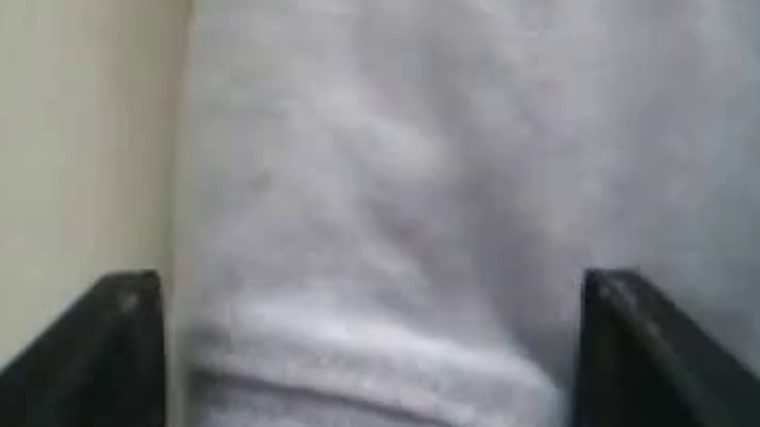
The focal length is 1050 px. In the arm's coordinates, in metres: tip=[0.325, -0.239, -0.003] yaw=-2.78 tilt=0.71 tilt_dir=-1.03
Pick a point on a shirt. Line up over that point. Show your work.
Shirt: at (391, 381)
Spot straight below the gripper: (377, 348)
Error right in the picture: about 0.002 m
Error up in the picture: about -0.004 m
Picture right, in the arm's axes = (cos(yaw), sin(yaw)) = (cos(-2.78), sin(-2.78)) = (-0.935, -0.354)
Picture up, in the arm's axes = (-sin(yaw), cos(yaw)) = (0.354, -0.935)
Move = error right * picture right + error up * picture up = 0.002 * (-0.935, -0.354) + (-0.004) * (0.354, -0.935) = (-0.003, 0.003) m
New position = tip + move = (0.325, -0.239) + (-0.003, 0.003) = (0.322, -0.236) m
Length of the move = sqrt((-0.003)^2 + 0.003^2) = 0.004 m
Lined up before moving (within 0.02 m)? 0.004 < 0.02, so yes
